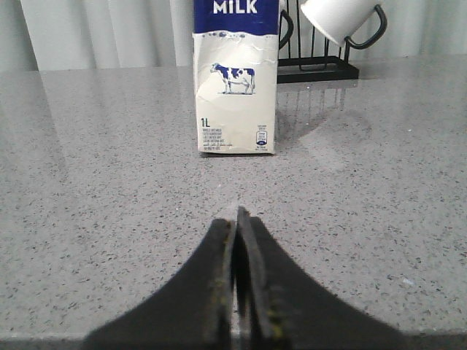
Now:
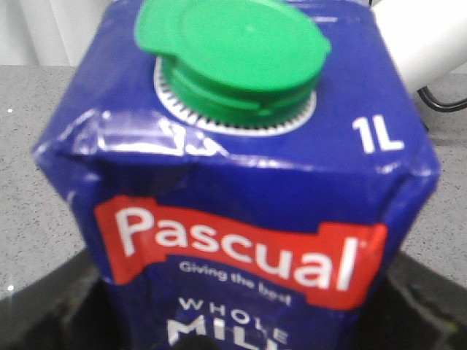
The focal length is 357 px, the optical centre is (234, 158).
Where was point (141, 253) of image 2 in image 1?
out of view
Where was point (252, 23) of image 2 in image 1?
out of view
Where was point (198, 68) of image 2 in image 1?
out of view
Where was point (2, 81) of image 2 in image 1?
[76, 74]
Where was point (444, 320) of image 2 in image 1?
out of view
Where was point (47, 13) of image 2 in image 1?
[107, 31]
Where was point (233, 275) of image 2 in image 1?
out of view
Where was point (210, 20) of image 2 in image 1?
out of view
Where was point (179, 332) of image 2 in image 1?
out of view
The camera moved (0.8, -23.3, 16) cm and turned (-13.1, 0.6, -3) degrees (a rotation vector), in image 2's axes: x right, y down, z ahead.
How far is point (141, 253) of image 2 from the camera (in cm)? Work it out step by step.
In image 1: out of view, so can't triangulate
Depth ≈ 7.1 cm
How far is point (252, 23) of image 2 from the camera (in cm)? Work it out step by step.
In image 1: out of view, so can't triangulate
Depth ≈ 6.1 cm
